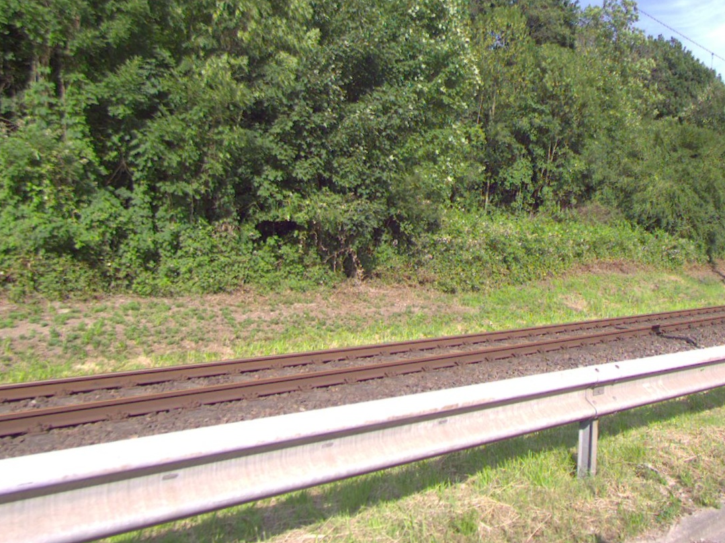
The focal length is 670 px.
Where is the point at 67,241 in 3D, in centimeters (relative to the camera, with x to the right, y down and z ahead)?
(-620, -61, 1458)

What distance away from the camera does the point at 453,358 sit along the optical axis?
8.78m

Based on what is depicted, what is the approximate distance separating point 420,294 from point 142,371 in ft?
34.4

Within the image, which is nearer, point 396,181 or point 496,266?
point 396,181

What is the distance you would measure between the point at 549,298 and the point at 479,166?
22.1 metres

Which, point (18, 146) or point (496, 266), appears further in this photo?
point (496, 266)

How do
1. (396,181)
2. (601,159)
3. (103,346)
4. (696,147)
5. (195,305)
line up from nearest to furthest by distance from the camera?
1. (103,346)
2. (195,305)
3. (396,181)
4. (601,159)
5. (696,147)

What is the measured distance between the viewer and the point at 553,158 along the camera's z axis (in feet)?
147

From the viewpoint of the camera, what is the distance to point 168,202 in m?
17.1

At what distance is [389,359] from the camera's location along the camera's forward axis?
32.0 feet

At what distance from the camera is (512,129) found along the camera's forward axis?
46.7 m

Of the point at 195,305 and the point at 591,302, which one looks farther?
the point at 591,302

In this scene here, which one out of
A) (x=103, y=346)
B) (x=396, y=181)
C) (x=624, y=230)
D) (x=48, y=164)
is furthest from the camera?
(x=624, y=230)

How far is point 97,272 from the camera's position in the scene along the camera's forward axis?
15010 mm

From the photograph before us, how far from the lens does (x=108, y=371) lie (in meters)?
11.3

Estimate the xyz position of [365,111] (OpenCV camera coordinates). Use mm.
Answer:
(123, -4266, 18370)

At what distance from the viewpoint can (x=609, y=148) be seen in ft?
150

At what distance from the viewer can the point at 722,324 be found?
14.5 metres

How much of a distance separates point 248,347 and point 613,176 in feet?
124

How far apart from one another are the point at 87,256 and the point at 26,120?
3.39 metres

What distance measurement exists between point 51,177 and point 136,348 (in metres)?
4.83

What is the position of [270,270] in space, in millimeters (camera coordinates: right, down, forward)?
(-2456, -40, 18312)

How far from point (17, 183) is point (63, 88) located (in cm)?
253
